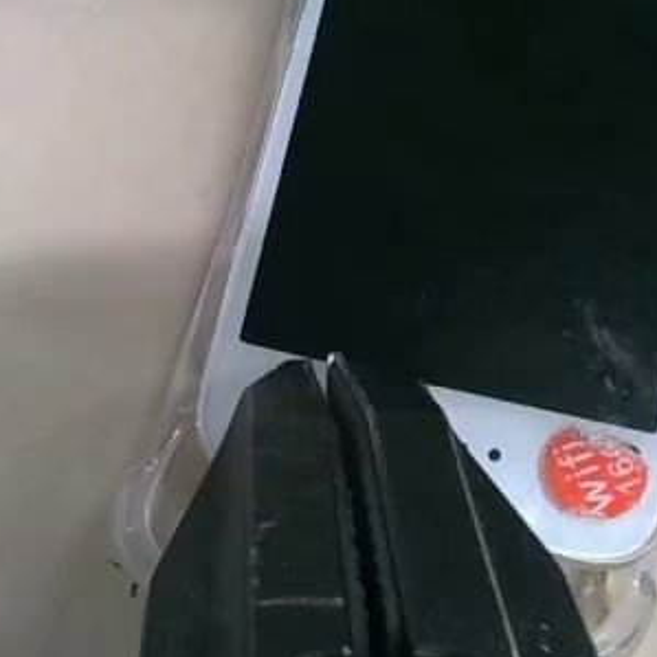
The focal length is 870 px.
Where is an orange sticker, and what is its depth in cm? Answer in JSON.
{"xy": [598, 473], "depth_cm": 9.5}
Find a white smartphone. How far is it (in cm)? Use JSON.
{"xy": [510, 157], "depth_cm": 10.3}
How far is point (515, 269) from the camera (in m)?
0.10
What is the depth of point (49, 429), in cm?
10.7
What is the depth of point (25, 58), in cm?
12.3
